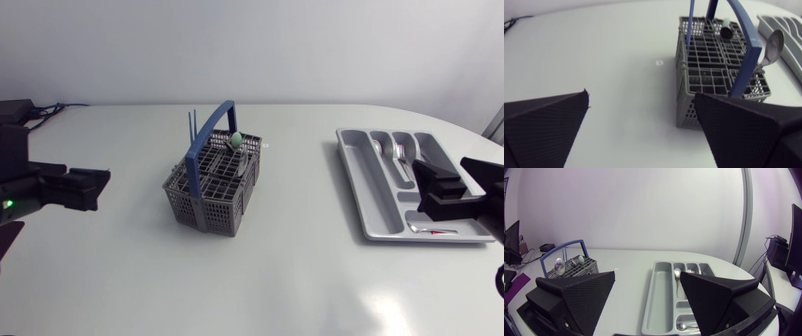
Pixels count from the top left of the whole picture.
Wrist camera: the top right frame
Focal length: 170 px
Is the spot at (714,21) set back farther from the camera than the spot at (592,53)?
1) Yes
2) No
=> 2) No
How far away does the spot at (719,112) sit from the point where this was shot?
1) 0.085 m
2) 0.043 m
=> 1) 0.085 m
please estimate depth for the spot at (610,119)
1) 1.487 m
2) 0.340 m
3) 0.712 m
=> 2) 0.340 m
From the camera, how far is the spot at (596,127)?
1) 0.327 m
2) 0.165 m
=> 1) 0.327 m
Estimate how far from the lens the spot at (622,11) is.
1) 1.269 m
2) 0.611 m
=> 2) 0.611 m
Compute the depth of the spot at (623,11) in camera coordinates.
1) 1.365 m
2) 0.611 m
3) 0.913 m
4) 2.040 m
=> 2) 0.611 m
